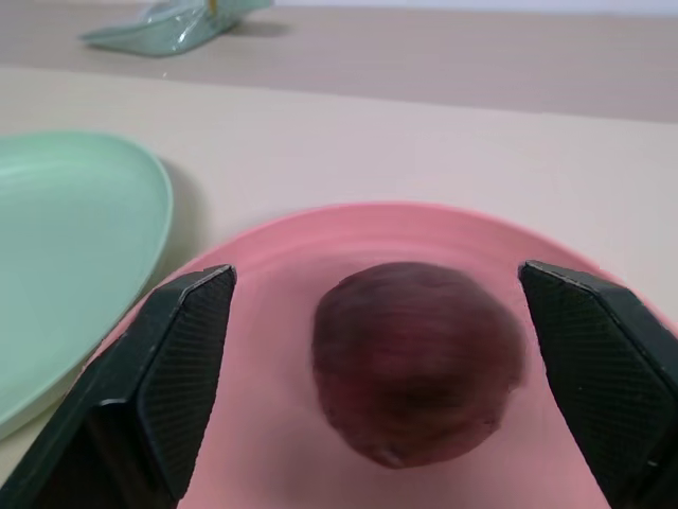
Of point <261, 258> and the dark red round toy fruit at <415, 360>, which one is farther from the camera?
Point <261, 258>.

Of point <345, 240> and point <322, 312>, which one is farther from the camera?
Point <345, 240>.

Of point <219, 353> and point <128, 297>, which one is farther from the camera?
Point <128, 297>.

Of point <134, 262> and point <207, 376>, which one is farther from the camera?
Point <134, 262>.

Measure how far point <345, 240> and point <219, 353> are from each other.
0.104 meters.

